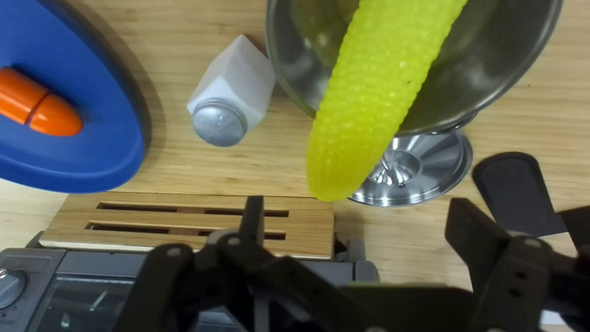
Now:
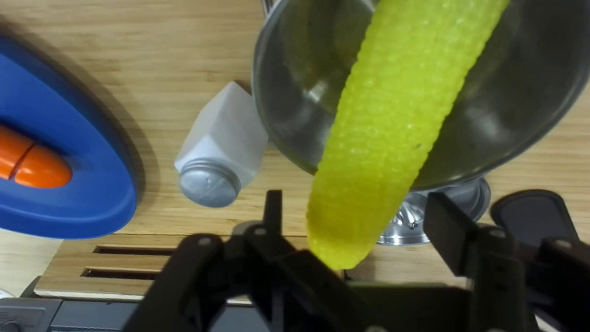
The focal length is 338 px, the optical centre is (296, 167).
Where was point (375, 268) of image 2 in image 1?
[364, 231]
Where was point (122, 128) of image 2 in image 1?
[134, 80]
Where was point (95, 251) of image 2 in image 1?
[98, 207]
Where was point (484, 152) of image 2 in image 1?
[465, 96]
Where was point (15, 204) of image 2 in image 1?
[22, 158]
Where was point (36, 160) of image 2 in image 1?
[50, 108]
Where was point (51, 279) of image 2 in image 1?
[56, 231]
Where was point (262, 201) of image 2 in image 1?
[262, 159]
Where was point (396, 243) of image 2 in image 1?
[384, 205]
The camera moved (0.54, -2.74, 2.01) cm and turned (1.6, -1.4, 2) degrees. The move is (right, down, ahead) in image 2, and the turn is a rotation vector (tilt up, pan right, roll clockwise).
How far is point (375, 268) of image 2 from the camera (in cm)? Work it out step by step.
Match in image 1: (364, 231)
Lens distortion: small
Without the rotation = (364, 231) rotated by (-1.6, 1.4, -2) degrees = (375, 239)
Disparity in y = 239 − 268 = -29 px
Pixels from centre = 239 − 167 = 72 px
Depth = (focal length × move down − pixels from centre × move ahead) ÷ disparity = (338 × (-2.74) − 72 × 2.01) ÷ (-29) = (-926.12 − 144.72) ÷ (-29) = -1070.84 ÷ (-29) = 36.9 cm
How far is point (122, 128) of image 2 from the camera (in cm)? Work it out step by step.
Match in image 1: (134, 80)
Lens distortion: small
Without the rotation = (134, 80) rotated by (-1.6, 1.4, -2) degrees = (142, 96)
Disparity in y = 96 − 128 = -32 px
Pixels from centre = 96 − 167 = -71 px
Depth = (focal length × move down − pixels from centre × move ahead) ÷ disparity = (338 × (-2.74) − (-71) × 2.01) ÷ (-32) = (-926.12 − (-142.71)) ÷ (-32) = -783.41 ÷ (-32) = 24.5 cm
